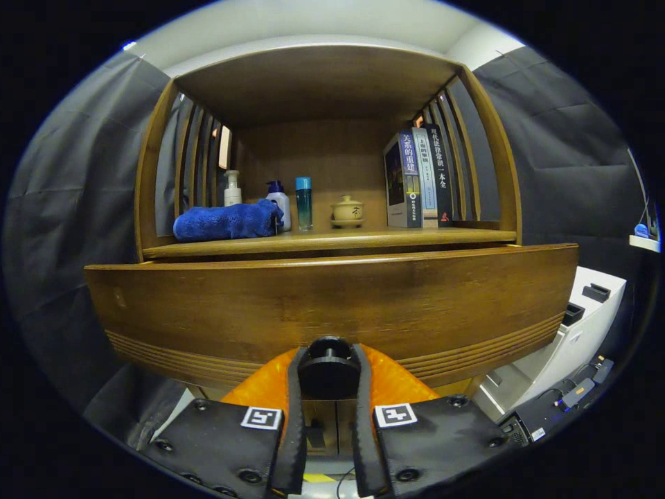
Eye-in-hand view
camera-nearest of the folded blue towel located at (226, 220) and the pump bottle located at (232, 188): folded blue towel
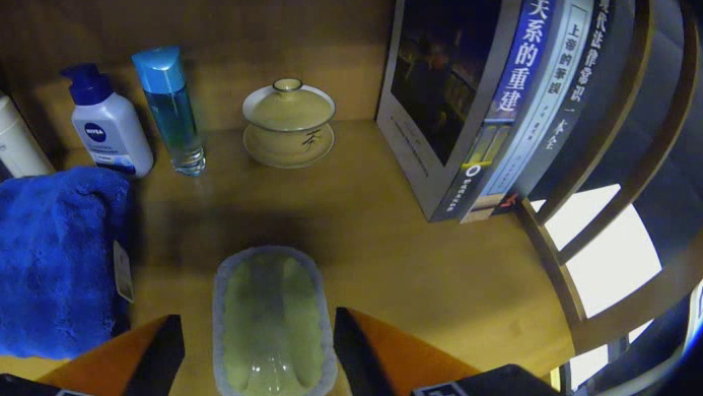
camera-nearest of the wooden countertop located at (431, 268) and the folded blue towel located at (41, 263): folded blue towel
